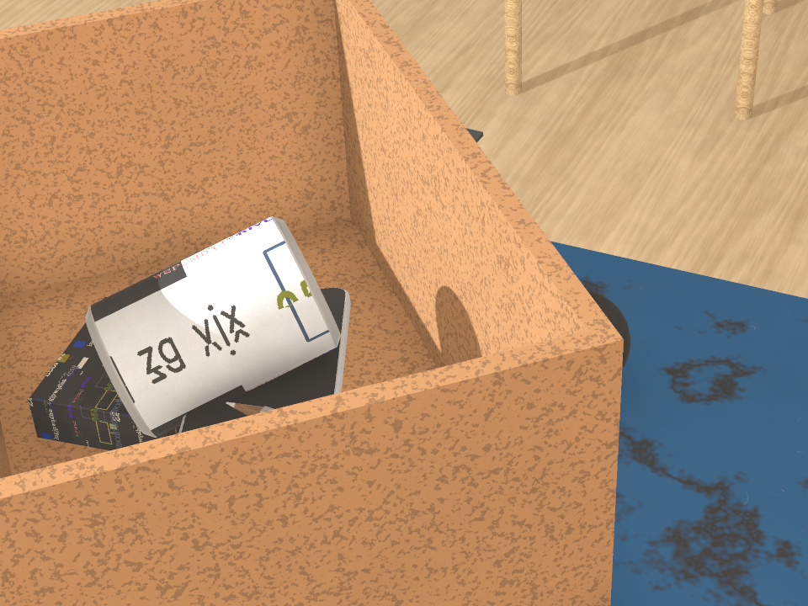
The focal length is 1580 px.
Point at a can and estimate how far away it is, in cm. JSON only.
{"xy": [212, 326], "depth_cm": 76.3}
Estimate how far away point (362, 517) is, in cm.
64.2
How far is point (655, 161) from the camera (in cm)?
245.6
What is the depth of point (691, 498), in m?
0.805
